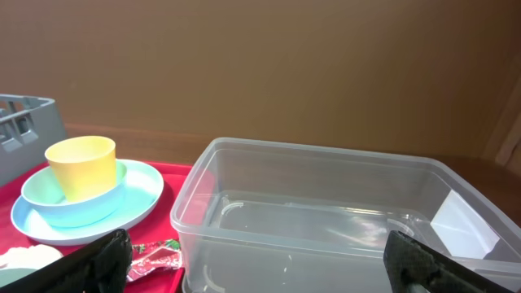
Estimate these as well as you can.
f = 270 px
### Could you work out how far sideways the hand must move to line up with the red tray at (152,230)?
Left 136 mm.

### Side offset from my fingertips to the pale blue bowl at (67,215)?
Left 221 mm.

### How far are you from the small yellow cup at (78,181)? Measure from the fingertips.
Approximately 316 mm.

### How far forward along the gripper's axis does the pale blue bowl at (67,215) sit relative to the gripper's fingertips?
Approximately 168 mm.

### Should the TCP slide left or right to align with the light blue plate at (143,182)?
Left.

### Looking down the gripper's axis, how far ahead of the tips is the red tray at (152,230)?
Approximately 188 mm.

